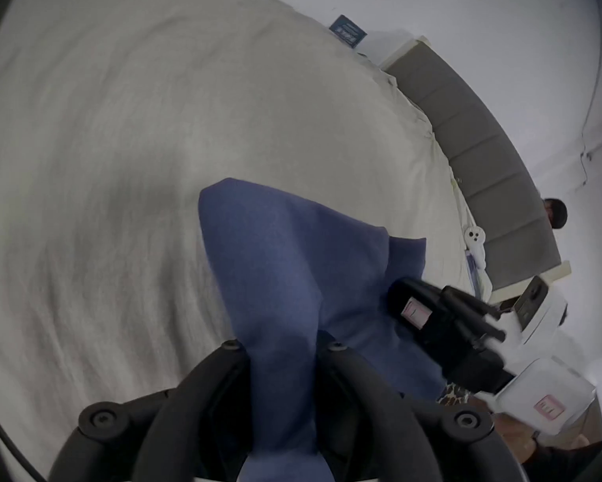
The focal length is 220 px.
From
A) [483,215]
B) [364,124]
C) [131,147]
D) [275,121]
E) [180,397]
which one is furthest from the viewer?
[483,215]

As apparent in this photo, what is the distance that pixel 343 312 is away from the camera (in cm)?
15.0

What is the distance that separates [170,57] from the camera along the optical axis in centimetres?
14.4

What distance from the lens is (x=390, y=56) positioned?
865mm

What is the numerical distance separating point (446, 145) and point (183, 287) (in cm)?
93.1

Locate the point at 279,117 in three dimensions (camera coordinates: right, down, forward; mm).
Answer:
(-21, -130, 212)

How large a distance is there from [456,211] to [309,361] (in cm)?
70.4

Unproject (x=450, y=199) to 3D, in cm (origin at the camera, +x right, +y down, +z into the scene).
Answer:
(44.7, -12.0, 56.5)

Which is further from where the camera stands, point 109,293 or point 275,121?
point 275,121

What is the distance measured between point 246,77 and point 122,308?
24.8cm

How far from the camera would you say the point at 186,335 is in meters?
0.10

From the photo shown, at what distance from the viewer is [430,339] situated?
143mm

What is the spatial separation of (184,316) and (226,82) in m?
0.21

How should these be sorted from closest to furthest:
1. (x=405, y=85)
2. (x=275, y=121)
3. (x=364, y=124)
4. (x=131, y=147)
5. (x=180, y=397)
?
(x=180, y=397) < (x=131, y=147) < (x=275, y=121) < (x=364, y=124) < (x=405, y=85)

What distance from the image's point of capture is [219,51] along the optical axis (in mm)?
189

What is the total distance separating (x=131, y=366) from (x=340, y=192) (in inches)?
9.08

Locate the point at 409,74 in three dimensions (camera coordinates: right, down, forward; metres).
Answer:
(0.523, -0.770, 0.777)

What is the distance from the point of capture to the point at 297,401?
0.08 metres

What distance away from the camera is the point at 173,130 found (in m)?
0.13

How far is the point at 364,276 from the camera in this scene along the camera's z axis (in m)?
0.16

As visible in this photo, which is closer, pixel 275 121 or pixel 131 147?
pixel 131 147

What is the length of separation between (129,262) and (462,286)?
1.949ft

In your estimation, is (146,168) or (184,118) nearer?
(146,168)
